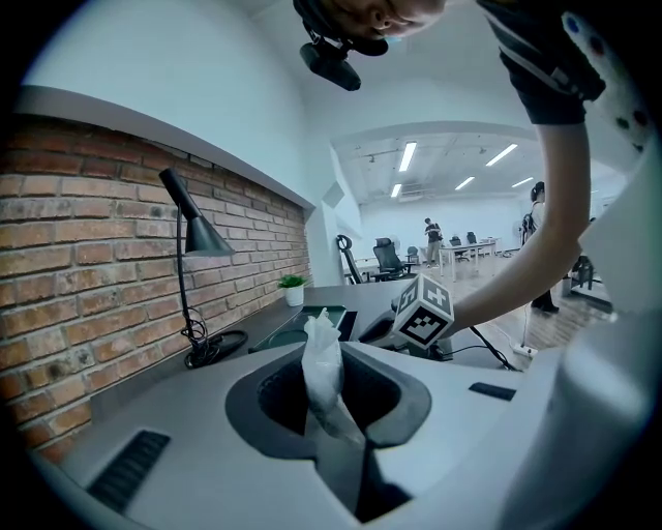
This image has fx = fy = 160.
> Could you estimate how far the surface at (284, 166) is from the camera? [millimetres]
874
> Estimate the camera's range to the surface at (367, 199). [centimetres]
453.5
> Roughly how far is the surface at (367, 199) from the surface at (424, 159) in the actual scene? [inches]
77.1
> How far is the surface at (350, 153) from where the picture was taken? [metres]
2.876
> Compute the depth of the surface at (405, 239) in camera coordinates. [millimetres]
4418
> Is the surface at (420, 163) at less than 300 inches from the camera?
yes
